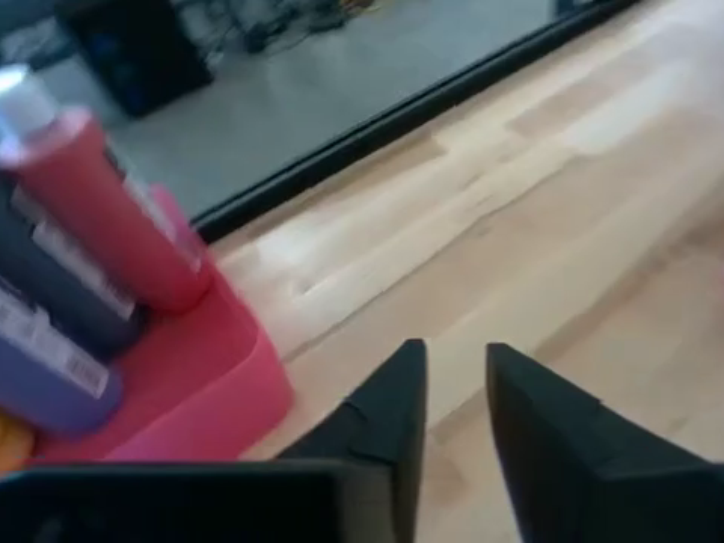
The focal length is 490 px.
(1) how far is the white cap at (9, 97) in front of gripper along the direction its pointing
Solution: 0.146m.
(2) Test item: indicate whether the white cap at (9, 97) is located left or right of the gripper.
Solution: Left.
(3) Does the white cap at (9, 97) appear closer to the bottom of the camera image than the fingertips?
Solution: Nope.
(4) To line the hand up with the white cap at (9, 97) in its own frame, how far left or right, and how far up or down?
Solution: Left: 0.200m / up: 0.057m.
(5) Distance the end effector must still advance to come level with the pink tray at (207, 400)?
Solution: 0.092m.
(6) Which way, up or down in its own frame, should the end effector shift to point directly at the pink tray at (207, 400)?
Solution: Down.
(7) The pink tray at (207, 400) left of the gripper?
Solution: Yep.
